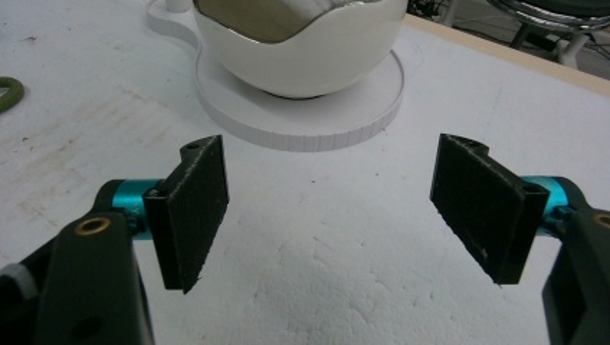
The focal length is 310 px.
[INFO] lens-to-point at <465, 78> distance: 277 mm
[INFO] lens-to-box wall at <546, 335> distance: Not visible
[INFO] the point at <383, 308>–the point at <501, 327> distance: 57 mm
